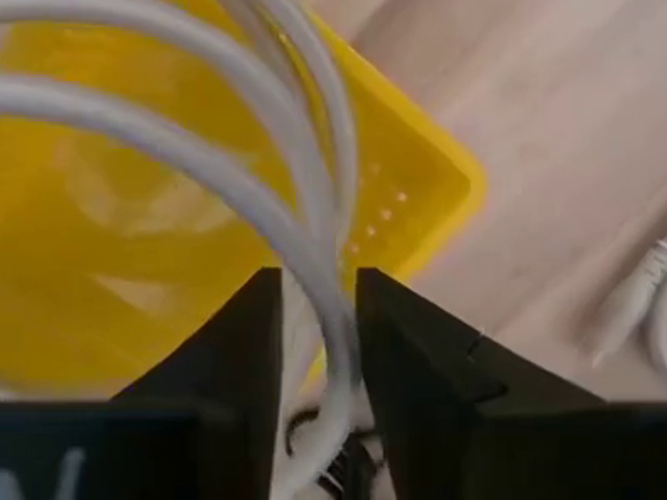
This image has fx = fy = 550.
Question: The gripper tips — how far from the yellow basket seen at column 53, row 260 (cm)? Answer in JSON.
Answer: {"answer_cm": 13.7}

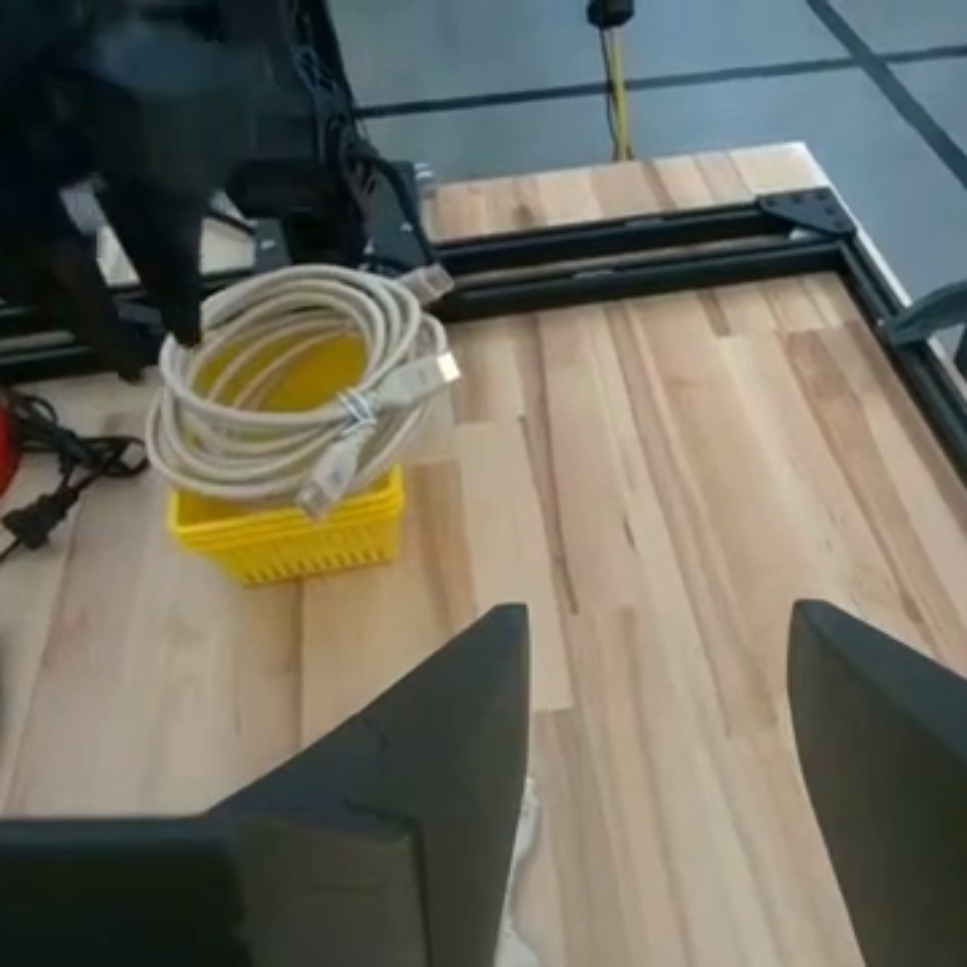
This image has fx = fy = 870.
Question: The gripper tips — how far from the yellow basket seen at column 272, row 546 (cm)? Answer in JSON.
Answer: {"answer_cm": 38.4}

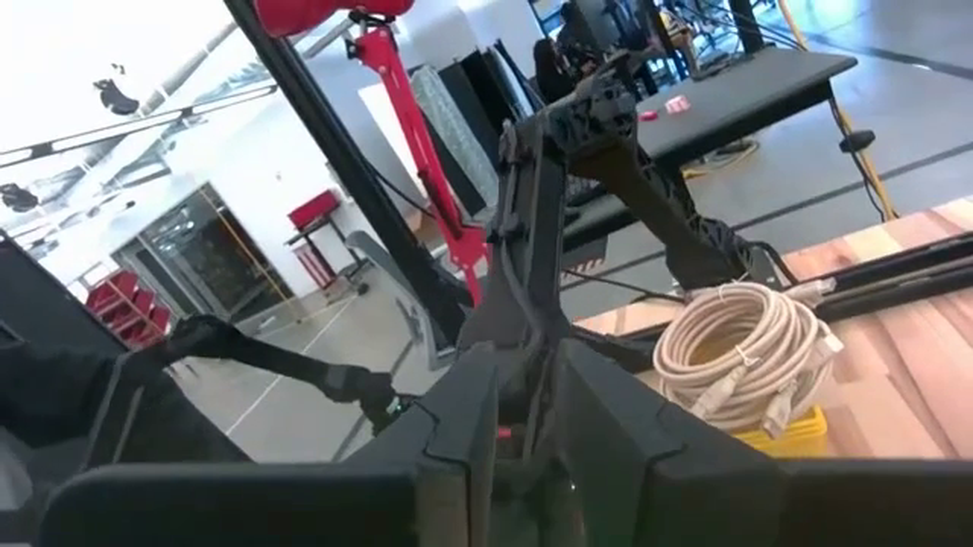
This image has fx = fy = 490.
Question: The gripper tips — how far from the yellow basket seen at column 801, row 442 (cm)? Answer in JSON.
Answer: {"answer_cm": 43.4}

